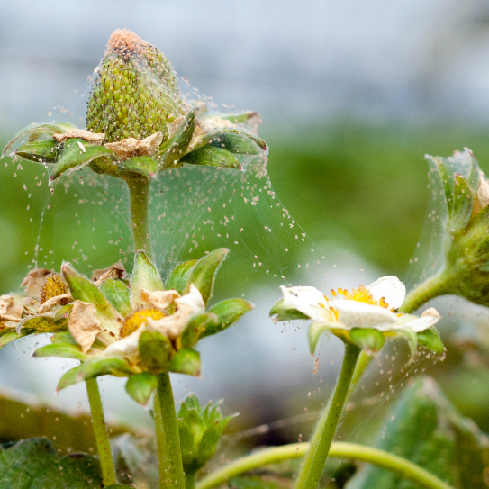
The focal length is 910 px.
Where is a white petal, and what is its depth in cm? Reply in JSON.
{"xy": [363, 314], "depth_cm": 11.8}
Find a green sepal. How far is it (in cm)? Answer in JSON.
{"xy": [94, 371], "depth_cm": 11.2}
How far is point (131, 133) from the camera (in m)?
0.133
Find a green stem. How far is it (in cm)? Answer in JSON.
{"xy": [318, 450], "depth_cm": 12.8}
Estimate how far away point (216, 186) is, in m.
0.155
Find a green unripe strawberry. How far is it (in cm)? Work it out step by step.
Pixel: (132, 91)
Edges: (127, 138), (136, 35)
Apparent span = √((136 - 127)² + (138 - 35)²) = 103 px
Actual span ≈ 1.5 cm
Distance = focal length · actual span / apparent span = 910 · 1.5 / 103 = 13.3 cm
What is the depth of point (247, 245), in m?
0.148
